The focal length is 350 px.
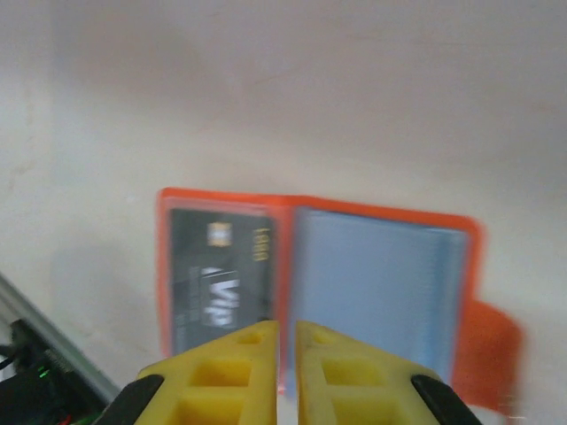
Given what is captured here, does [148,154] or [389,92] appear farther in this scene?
[148,154]

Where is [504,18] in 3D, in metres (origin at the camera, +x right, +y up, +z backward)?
(0.071, 0.062, -0.111)

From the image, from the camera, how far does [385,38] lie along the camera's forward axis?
13.2 cm

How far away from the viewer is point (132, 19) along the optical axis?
21.5 centimetres

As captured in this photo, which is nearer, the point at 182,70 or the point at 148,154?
the point at 182,70

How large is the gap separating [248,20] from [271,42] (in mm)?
18

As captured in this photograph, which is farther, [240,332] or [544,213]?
[544,213]

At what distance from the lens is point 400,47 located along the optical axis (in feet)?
0.424

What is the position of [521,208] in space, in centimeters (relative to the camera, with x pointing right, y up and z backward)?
(8.0, 0.1, -11.4)

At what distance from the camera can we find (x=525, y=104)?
0.110 metres

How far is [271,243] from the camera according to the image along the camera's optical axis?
0.157 metres

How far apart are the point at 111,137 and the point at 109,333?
0.158 meters

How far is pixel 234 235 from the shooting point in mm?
161

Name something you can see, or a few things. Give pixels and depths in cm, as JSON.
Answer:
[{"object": "dark card", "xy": [217, 274], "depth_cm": 16.8}]

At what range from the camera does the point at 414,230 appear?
0.133 metres

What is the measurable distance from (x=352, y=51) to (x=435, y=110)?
42 millimetres

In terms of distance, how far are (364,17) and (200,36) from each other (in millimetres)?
92

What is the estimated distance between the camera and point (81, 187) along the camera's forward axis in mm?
277
